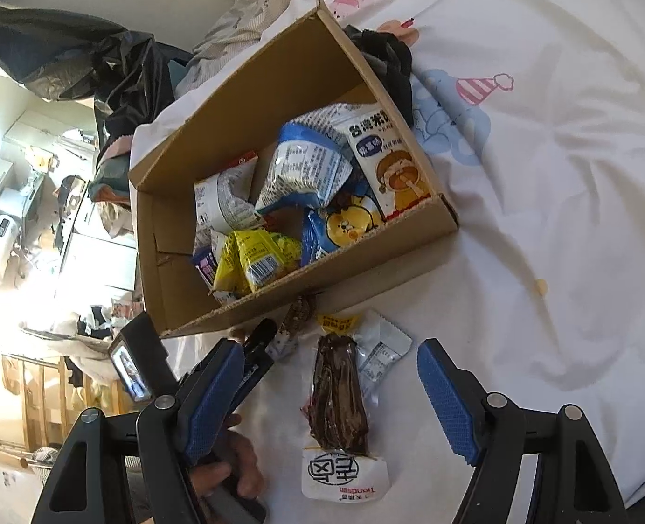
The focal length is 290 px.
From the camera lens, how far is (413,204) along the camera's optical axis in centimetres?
17.9

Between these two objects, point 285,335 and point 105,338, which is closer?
point 285,335

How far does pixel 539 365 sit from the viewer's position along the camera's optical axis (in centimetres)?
12.3

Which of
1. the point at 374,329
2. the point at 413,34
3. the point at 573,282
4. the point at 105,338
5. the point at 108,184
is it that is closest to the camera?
the point at 573,282

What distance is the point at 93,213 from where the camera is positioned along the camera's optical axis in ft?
7.135

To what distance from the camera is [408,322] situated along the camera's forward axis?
0.190 metres

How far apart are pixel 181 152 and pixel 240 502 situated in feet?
1.125

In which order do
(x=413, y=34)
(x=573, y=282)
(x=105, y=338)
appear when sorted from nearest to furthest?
(x=573, y=282), (x=413, y=34), (x=105, y=338)

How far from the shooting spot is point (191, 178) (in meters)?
0.310

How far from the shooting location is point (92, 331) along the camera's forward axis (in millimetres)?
1687

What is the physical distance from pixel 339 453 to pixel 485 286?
15.6 centimetres

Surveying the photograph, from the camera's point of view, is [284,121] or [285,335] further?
[284,121]

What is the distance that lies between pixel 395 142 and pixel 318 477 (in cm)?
24.8

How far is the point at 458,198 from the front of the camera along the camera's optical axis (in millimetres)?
186

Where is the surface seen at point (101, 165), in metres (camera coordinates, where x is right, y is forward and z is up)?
(-0.513, 0.493, 0.227)

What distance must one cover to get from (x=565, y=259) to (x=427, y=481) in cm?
16.8

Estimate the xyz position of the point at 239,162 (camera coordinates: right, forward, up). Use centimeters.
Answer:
(-9.5, 30.4, 11.3)

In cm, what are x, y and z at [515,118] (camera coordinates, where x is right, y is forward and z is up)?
(14.3, 16.0, 10.9)

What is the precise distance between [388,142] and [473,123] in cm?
7.9

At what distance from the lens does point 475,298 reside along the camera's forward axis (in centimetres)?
16.3

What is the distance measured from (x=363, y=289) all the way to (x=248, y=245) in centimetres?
9.7

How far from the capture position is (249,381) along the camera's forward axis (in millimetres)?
209

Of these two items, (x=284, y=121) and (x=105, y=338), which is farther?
(x=105, y=338)
